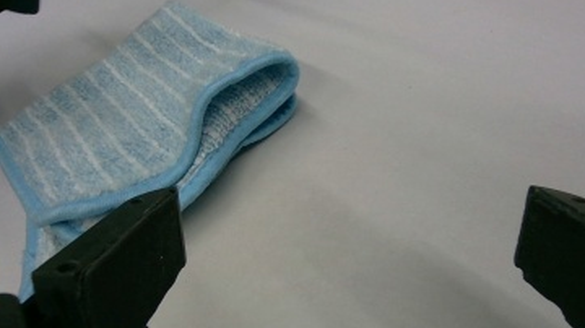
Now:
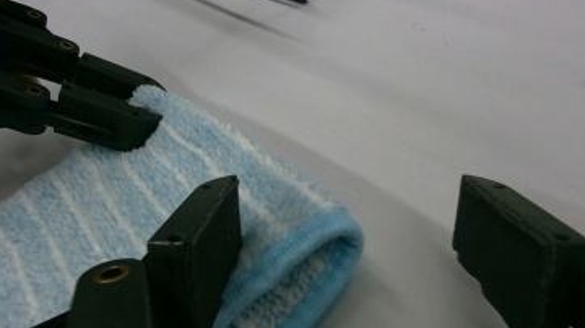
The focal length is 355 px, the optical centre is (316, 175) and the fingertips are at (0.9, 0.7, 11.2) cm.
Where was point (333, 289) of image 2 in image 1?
[279, 101]
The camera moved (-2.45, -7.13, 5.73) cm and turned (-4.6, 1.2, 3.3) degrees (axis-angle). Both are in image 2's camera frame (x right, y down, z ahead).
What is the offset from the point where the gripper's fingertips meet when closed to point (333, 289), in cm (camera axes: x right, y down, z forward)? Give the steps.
Match in image 1: (279, 101)
Lens distortion: small
Corrected for the turn = (279, 101) rotated by (4.6, -1.2, -3.3) degrees = (266, 73)
Shift in y = 73 − 289 = -216 px
Pixels from centre = 73 − 175 = -102 px
Depth = (focal length × move down − pixels from centre × move ahead) ÷ shift = (355 × (-7.13) − (-102) × 5.73) ÷ (-216) = (-2531.15 − (-584.46)) ÷ (-216) = -1946.69 ÷ (-216) = 9.0 cm
Right of the camera = (x − centre x) × depth ÷ focal length = (333 − 316) × 9.0 ÷ 355 = 0.4 cm
Down from the camera = (y − centre y) × depth ÷ focal length = (289 − 175) × 9.0 ÷ 355 = 2.9 cm
Offset = (right, down, depth) − fingertips = (0.4, 2.9, 9.0) − (0.9, 0.7, 11.2) = (-0.5, 2.2, -2.2) cm
Between the fingers? maybe
